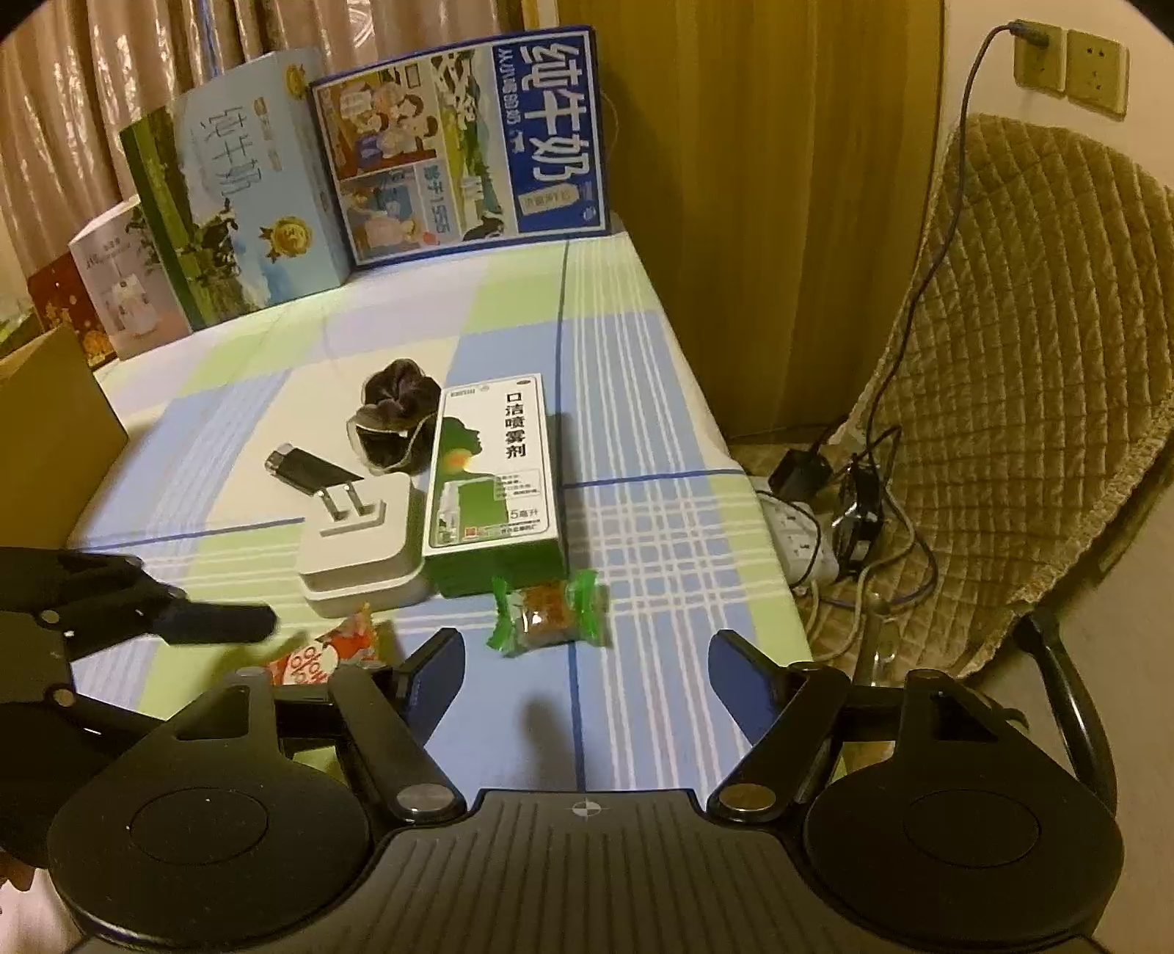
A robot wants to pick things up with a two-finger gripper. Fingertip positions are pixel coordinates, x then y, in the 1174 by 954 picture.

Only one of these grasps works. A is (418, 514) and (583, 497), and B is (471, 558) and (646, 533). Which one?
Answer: A

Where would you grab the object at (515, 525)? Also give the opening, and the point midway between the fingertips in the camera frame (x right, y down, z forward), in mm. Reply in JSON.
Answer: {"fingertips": [[420, 522], [580, 498]], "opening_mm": 77, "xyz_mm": [-41, 1, 255]}

